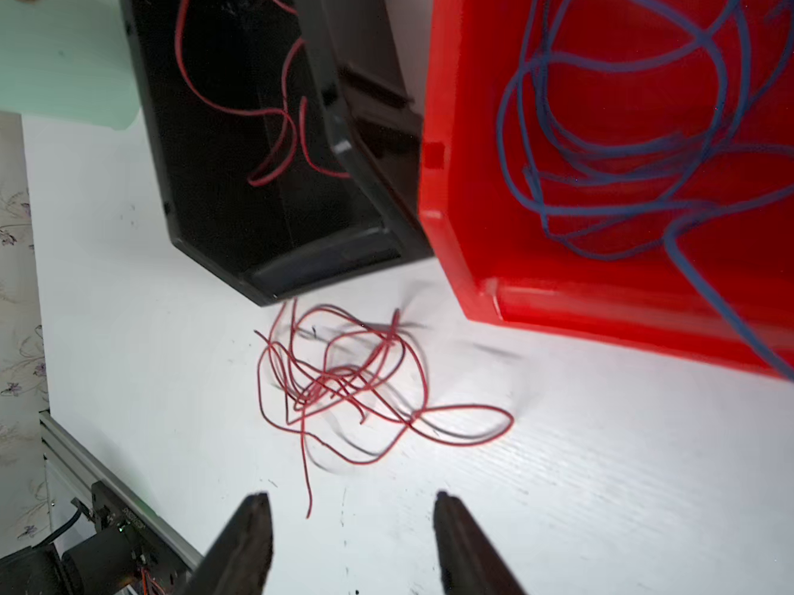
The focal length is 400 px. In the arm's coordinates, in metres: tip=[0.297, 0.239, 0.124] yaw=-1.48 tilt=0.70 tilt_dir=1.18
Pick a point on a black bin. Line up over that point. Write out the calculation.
Black bin: at (254, 225)
Going straight down, the gripper lands at: (500, 368)
Offset right in the picture ≈ -0.136 m
Offset up in the picture ≈ 0.062 m
Picture right, in the arm's axes = (cos(yaw), sin(yaw)) = (cos(-1.48), sin(-1.48)) = (0.091, -0.996)
Picture up, in the arm's axes = (-sin(yaw), cos(yaw)) = (0.996, 0.091)
Move = offset right * picture right + offset up * picture up = -0.136 * (0.091, -0.996) + 0.062 * (0.996, 0.091) = (0.049, 0.141) m
Goal = tip + move = (0.297, 0.239) + (0.049, 0.141) = (0.346, 0.380) m
Distance to move = sqrt(0.049^2 + 0.141^2) = 0.149 m
Lined up before the move (within 0.02 m)? 0.149 >= 0.02, so no
